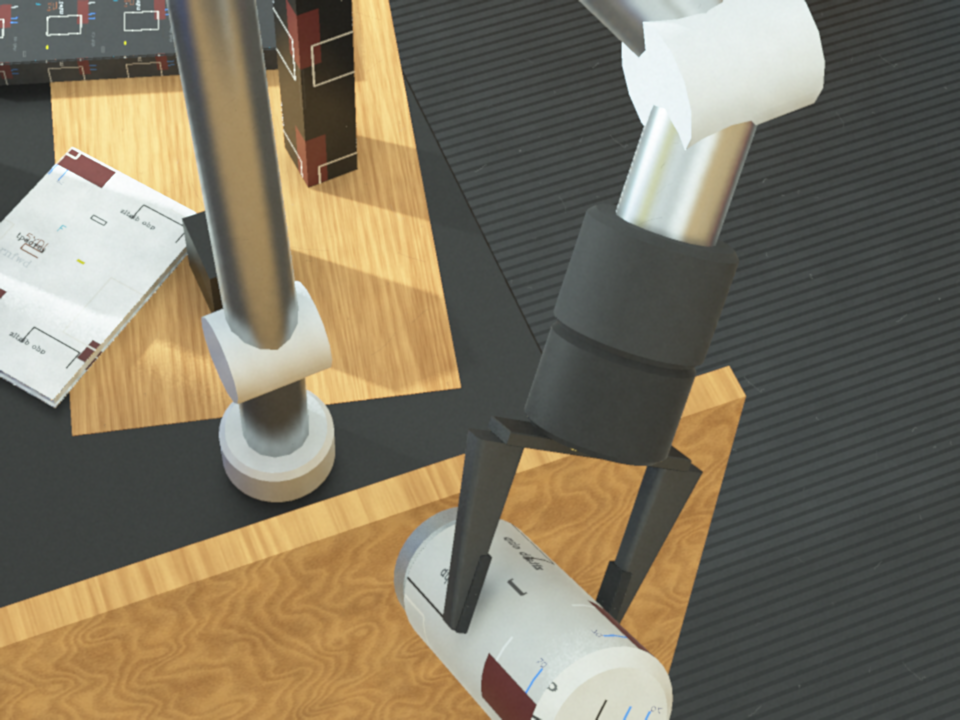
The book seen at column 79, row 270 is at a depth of 4.4 ft.
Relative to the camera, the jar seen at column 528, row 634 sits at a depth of 2.6 ft.
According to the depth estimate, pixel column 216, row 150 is 3.3 ft from the camera.
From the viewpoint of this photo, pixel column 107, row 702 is 3.3 ft away.
